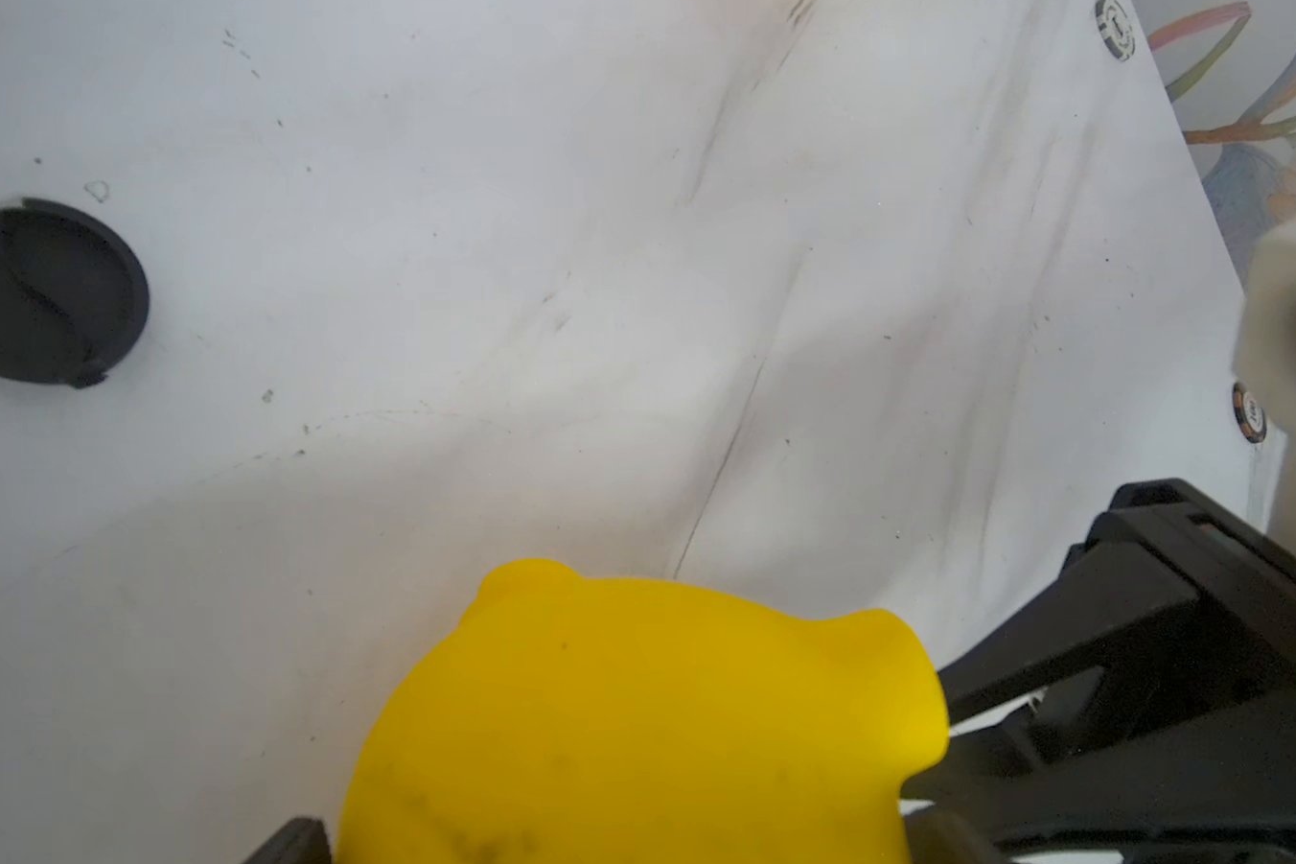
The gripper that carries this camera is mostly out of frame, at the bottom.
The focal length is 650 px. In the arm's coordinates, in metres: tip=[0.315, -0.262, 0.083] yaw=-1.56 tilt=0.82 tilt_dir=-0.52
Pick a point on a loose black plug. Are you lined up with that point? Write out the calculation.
Loose black plug: pixel (31, 291)
Going straight down, the gripper lands at: (627, 858)
Error right in the image ≈ -0.097 m
Error up in the image ≈ 0.093 m
Image right, in the arm's axes = (cos(yaw), sin(yaw)) = (cos(-1.56), sin(-1.56)) = (0.011, -1.000)
Image up, in the arm's axes = (-sin(yaw), cos(yaw)) = (1.000, 0.011)
Move = error right × image right + error up × image up = -0.097 × (0.011, -1.000) + 0.093 × (1.000, 0.011) = (0.092, 0.098) m
New position = tip + move = (0.315, -0.262) + (0.092, 0.098) = (0.407, -0.164) m
Distance to move = √(0.092² + 0.098²) = 0.134 m
Lined up (within 0.02 m)? 0.134 ≥ 0.02, so no
